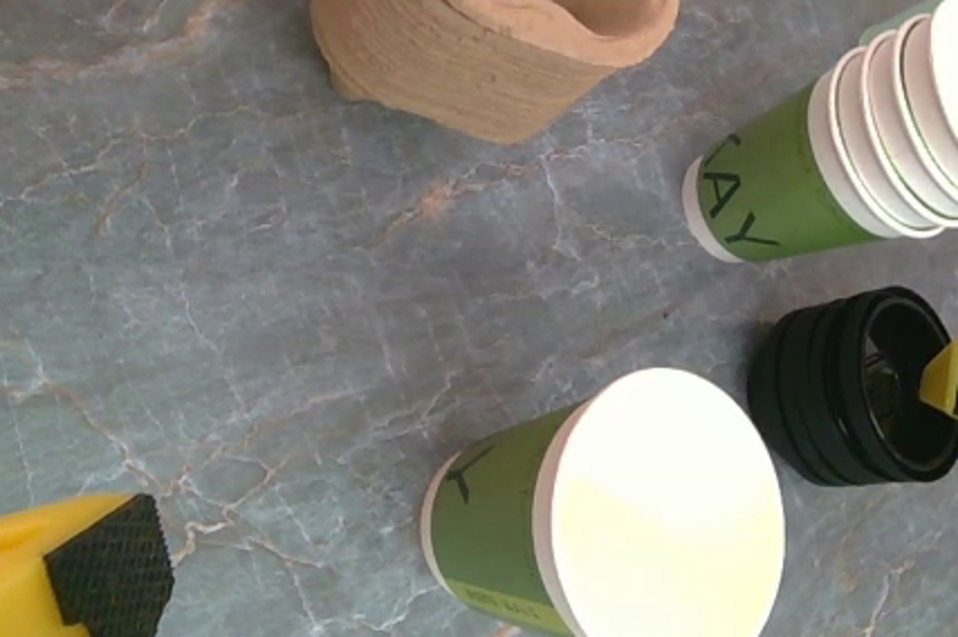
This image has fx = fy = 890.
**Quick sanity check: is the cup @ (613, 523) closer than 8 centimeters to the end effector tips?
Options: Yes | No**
No

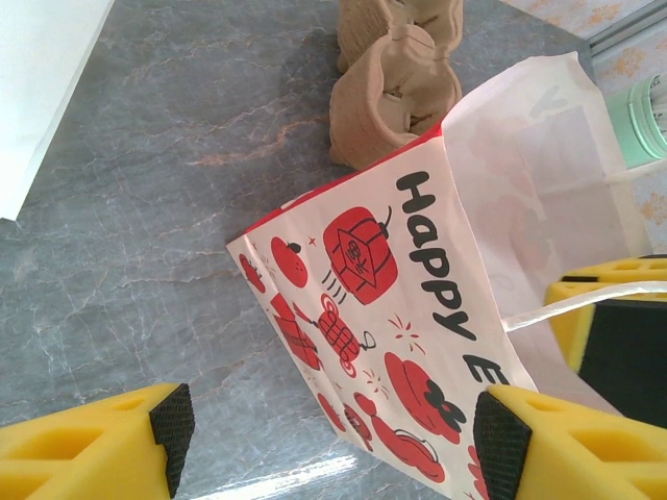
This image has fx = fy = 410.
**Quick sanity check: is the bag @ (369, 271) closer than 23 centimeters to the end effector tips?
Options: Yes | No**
Yes

